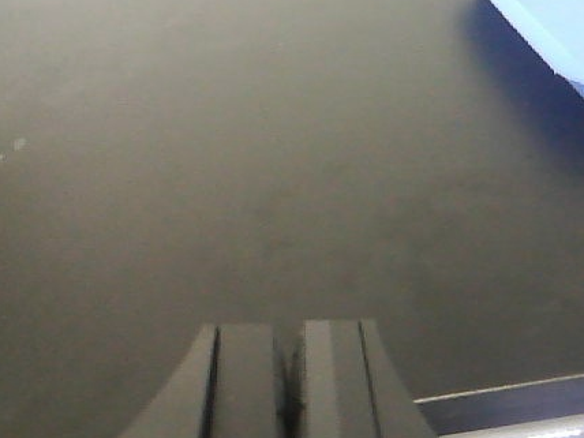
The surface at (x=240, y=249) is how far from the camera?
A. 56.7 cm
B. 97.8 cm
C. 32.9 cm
C

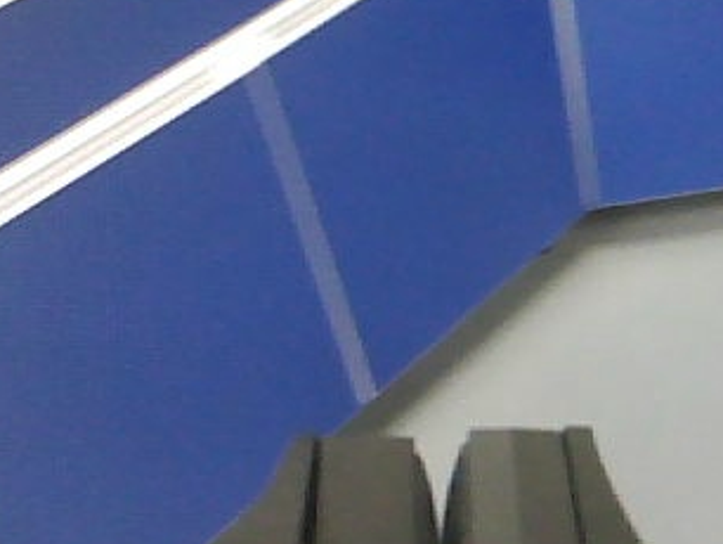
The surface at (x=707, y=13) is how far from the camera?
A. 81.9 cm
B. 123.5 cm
B

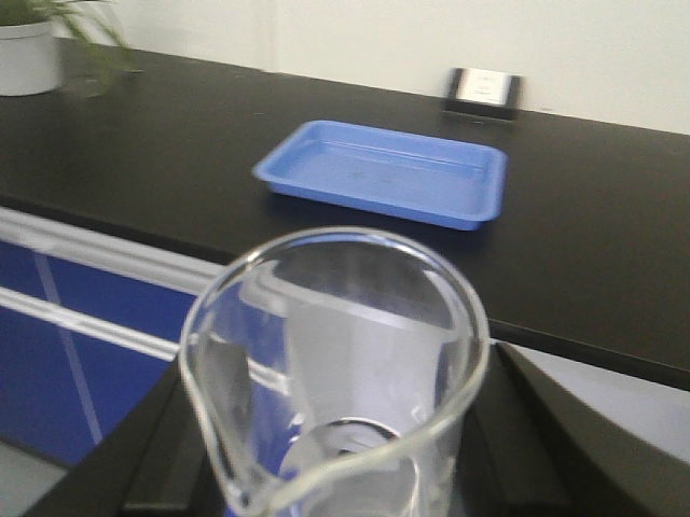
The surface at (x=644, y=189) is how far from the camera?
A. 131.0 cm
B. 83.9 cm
B

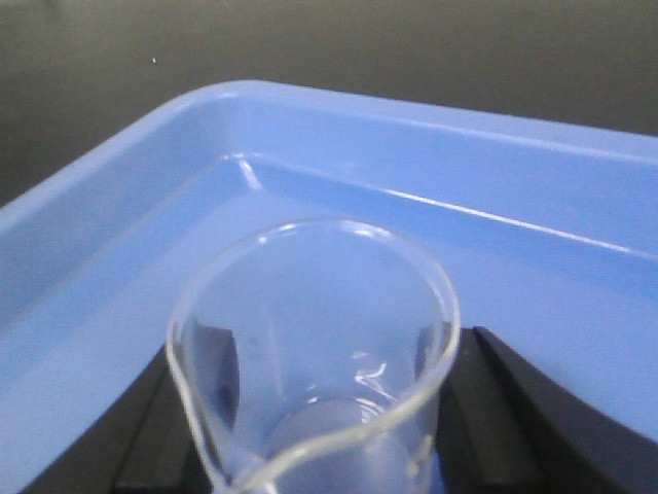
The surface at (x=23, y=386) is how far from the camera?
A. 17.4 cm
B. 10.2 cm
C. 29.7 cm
A

